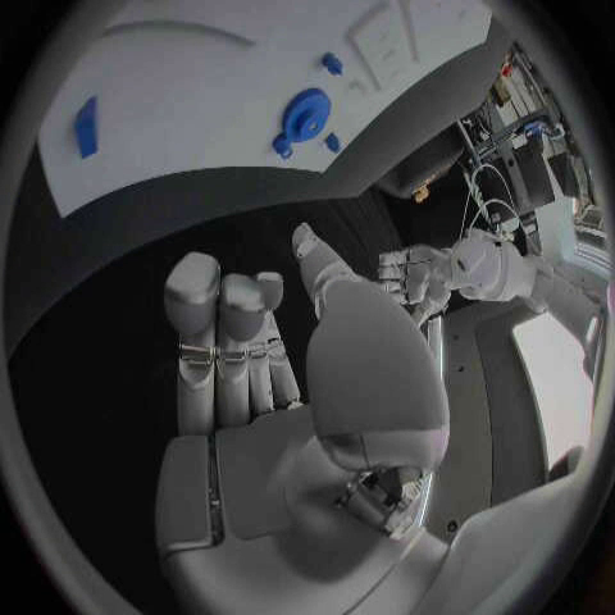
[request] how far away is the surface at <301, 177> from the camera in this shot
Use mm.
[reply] Its depth is about 293 millimetres.
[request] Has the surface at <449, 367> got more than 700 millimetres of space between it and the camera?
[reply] Yes.
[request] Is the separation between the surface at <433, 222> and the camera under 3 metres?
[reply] Yes.
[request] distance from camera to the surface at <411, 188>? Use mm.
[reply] The surface at <411, 188> sits about 1038 millimetres away.
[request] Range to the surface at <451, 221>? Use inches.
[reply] It's roughly 67.8 inches from the lens.
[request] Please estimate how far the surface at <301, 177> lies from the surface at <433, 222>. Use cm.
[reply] roughly 253.8 centimetres
